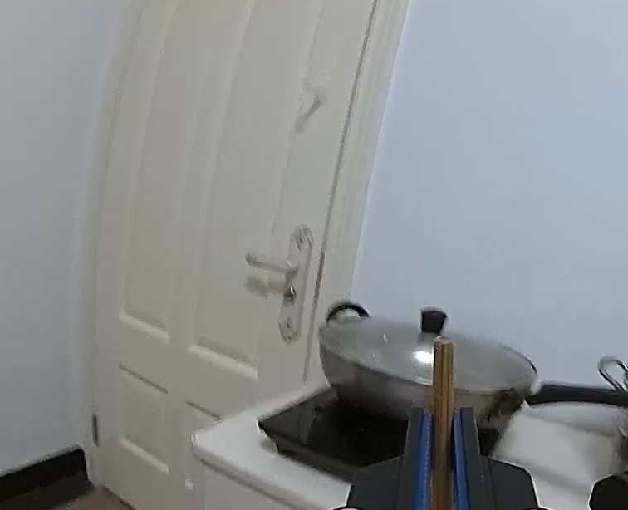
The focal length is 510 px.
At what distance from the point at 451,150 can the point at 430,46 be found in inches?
9.01

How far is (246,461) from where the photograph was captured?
0.611 meters

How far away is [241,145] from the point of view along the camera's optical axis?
1219 millimetres

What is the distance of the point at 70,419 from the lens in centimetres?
161.0

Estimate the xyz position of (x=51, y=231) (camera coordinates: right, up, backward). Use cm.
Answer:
(-84.0, 8.7, -147.1)

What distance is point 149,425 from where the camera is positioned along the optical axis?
1.447 m

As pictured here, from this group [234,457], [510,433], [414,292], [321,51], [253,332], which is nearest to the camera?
[234,457]

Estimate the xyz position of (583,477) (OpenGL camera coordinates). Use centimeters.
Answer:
(38.3, -32.9, -62.7)

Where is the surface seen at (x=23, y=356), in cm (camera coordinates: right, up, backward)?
(-95.3, -29.1, -143.8)

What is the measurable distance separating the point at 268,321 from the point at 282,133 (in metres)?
0.428

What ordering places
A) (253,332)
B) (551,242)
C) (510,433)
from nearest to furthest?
(510,433)
(551,242)
(253,332)

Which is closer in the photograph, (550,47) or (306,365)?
(550,47)

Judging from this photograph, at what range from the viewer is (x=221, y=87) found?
4.142 feet

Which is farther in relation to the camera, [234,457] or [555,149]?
[555,149]

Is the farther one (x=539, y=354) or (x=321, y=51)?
(x=321, y=51)

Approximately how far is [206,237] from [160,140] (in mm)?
334

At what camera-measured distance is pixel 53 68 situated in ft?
4.405

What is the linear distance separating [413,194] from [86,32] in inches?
46.13

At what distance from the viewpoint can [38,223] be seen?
142.9 centimetres

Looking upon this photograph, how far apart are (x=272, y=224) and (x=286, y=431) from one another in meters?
0.620

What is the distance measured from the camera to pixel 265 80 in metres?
1.185

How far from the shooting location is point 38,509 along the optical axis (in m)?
1.399

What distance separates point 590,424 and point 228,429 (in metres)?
0.643
